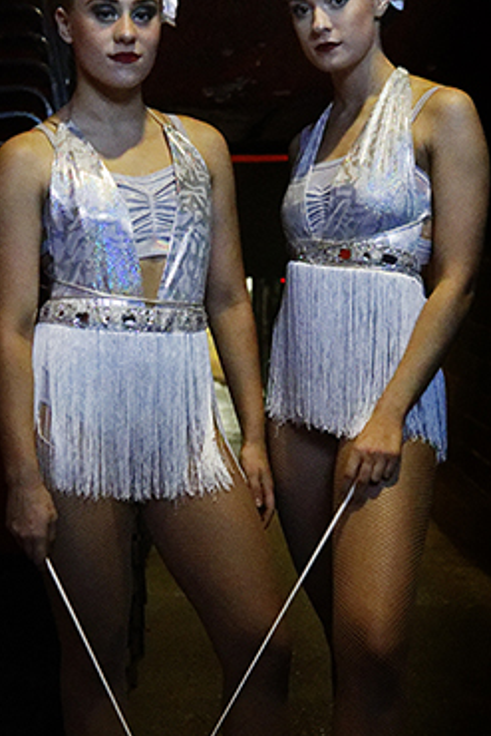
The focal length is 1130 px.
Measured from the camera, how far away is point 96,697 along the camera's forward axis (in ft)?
7.37

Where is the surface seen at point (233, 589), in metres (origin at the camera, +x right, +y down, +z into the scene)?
(-0.02, 0.43, 2.19)

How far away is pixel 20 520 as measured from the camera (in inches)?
82.7

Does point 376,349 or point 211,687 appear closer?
point 376,349

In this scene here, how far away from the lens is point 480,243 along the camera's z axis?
213 centimetres

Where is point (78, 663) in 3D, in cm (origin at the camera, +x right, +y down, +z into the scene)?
(-33, 59, 223)

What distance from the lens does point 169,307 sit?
7.15 ft

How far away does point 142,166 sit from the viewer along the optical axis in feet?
7.12

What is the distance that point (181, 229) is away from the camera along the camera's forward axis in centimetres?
217

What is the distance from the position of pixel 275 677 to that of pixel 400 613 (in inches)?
11.6

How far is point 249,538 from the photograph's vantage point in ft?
7.24

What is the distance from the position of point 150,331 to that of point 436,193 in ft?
1.95

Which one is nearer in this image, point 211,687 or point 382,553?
point 382,553

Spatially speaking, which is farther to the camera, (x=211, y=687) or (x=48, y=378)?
(x=211, y=687)

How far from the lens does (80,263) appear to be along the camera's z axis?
7.00 ft

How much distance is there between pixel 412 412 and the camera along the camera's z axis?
2.15 metres

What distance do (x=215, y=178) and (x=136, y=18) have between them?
0.34 meters

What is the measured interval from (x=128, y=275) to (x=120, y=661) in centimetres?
78

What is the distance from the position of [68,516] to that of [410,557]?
0.65 metres

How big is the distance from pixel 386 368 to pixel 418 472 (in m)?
0.20

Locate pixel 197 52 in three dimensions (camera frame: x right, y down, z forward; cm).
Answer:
(-19, -127, 457)
